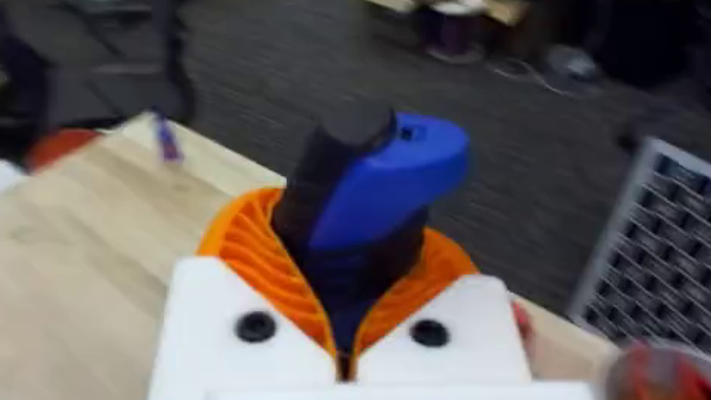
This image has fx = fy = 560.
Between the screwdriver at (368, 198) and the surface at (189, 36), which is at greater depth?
My answer is the surface at (189, 36).
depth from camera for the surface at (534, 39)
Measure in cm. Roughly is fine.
Looks like 331 centimeters.
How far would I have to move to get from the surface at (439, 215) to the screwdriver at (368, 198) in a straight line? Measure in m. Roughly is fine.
Close to 2.18 meters.
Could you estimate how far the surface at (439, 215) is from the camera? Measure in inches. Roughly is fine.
About 90 inches.
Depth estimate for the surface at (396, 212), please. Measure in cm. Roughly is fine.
Estimated at 15 centimeters.
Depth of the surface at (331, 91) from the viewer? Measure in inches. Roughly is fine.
Maybe 120 inches.
